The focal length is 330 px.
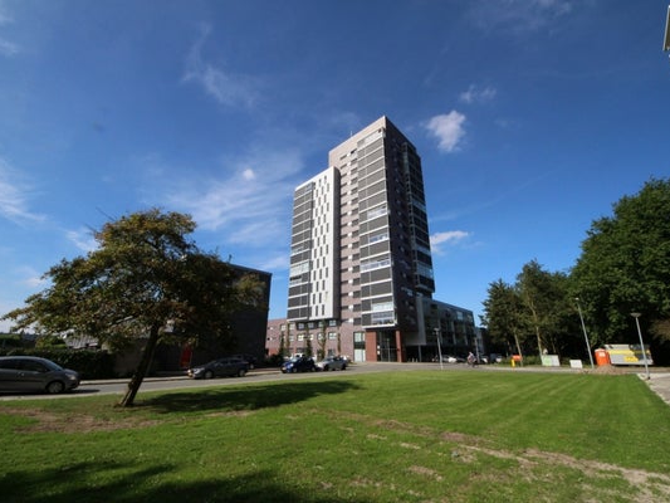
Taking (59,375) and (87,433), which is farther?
(59,375)

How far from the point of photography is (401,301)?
220 feet

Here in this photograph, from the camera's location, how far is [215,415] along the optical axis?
10489 mm

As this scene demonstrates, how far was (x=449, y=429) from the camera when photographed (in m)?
8.77

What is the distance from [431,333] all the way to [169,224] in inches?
2663

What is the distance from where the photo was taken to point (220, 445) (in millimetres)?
7033

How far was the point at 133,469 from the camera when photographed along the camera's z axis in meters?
5.56

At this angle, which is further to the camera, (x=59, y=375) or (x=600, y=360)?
(x=600, y=360)

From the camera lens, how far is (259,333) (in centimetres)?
4724

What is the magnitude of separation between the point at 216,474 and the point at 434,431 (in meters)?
5.52

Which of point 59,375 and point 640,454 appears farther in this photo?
point 59,375

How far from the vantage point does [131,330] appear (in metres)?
11.4

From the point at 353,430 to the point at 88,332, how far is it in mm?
9338

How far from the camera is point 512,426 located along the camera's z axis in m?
9.27

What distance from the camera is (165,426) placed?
8801 mm

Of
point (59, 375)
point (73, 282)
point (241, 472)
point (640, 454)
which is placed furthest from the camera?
point (59, 375)

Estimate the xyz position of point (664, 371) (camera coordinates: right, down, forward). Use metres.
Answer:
(32.01, 11.66, 32.76)

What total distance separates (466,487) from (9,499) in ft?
21.0

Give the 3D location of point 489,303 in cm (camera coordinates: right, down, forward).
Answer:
(2754, 928, 5975)

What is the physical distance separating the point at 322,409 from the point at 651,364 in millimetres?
49214

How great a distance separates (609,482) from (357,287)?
6946 centimetres

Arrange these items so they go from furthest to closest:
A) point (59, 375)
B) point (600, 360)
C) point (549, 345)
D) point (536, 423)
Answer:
point (549, 345) > point (600, 360) > point (59, 375) > point (536, 423)

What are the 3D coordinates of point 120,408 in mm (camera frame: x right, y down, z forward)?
(-7703, 5600, 11872)
